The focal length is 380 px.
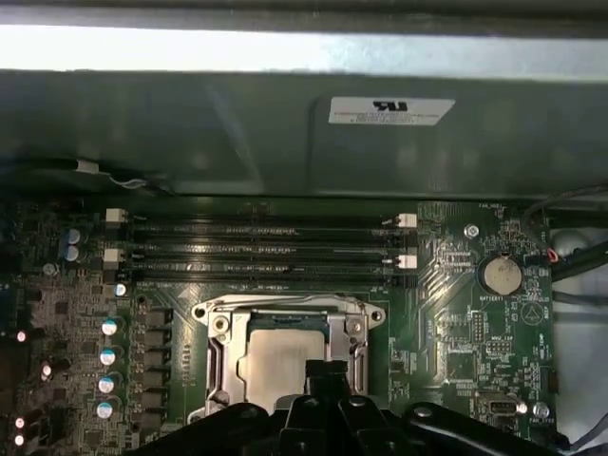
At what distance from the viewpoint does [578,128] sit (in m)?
0.11

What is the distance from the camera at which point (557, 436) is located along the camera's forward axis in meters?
0.19

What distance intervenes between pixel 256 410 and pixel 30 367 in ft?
0.51

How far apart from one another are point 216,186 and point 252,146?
0.07 metres

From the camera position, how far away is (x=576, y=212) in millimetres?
218

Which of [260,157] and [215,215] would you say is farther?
[215,215]

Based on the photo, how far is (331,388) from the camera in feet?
0.42

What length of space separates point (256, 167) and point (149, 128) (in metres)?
0.05

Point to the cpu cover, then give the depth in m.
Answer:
(285, 310), 0.198 m

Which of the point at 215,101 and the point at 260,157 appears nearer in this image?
the point at 215,101

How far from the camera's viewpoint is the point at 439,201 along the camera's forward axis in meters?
0.21

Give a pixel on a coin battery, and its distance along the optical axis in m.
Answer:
[500,275], 0.197 m

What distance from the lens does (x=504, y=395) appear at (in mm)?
194

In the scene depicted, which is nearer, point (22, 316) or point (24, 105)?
point (24, 105)

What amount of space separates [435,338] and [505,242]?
65mm

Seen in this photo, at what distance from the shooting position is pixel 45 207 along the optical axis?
20.5 cm

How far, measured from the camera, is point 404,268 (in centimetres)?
18.7

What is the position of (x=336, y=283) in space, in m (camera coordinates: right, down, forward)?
(0.019, 0.027, 0.201)

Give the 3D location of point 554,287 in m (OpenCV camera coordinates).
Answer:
(0.148, 0.032, 0.218)
